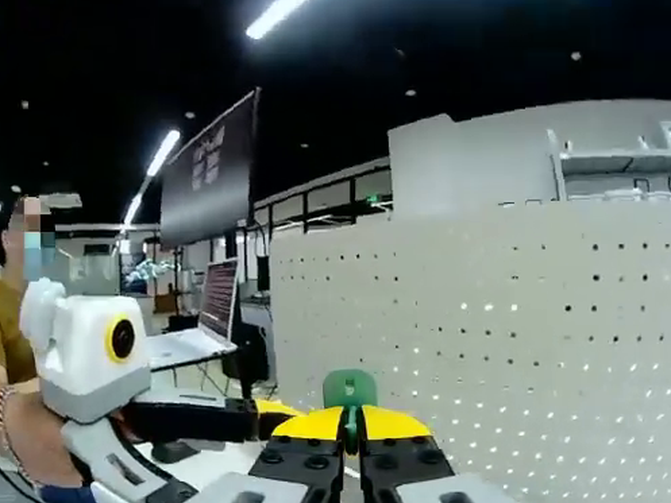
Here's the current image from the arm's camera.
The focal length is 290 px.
Which of point (488, 251) and point (108, 243) is the camera farther from?
point (108, 243)
From where this photo was taken, how far away is point (570, 119) (metres)? Number only.
1.77
Give me the depth of point (189, 255). (in metres) Number only.
4.02
Could you estimate how far point (570, 385) is from the camera (metres)? Number only.
0.17
Can you tell how far point (257, 422) is from the camera (metres)? Number only.
0.16
Does the gap between the lens and point (336, 181) exceed 2m? (Y/N)
Y
How far from point (488, 251) is point (189, 255) (metres)? Number only.
4.48
What's the length of the vector from point (257, 422) to point (336, 181) (metres)? Number only.
4.25
